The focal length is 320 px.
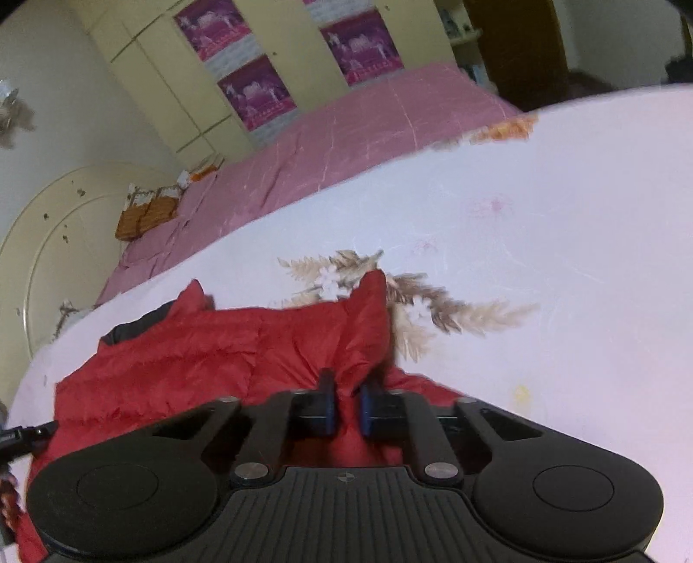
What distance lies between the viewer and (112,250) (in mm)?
1287

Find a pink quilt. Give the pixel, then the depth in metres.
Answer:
[346,134], 1.072 metres

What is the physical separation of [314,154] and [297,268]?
944 millimetres

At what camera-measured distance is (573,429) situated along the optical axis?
0.114 meters

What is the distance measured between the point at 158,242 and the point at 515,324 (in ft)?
4.885

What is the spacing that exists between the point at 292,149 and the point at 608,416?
1.326 metres

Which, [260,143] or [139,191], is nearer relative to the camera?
[139,191]

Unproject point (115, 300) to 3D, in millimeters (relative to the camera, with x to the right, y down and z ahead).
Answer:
(-408, 1, 458)

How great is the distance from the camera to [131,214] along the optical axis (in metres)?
1.369

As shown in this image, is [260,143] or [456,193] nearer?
[456,193]

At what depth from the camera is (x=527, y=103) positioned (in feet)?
5.718

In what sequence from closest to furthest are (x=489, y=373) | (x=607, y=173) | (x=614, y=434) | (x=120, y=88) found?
(x=614, y=434), (x=489, y=373), (x=607, y=173), (x=120, y=88)

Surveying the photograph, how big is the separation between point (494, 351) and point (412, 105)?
1.151 meters

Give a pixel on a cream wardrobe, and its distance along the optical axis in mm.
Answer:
[164, 73], 1433 mm

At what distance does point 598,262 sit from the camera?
155 mm

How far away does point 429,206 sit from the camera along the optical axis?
9.93 inches

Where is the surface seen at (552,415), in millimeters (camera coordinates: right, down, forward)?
(94, 54, 123)

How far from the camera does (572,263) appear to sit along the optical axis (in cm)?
16.5

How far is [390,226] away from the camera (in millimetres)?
257
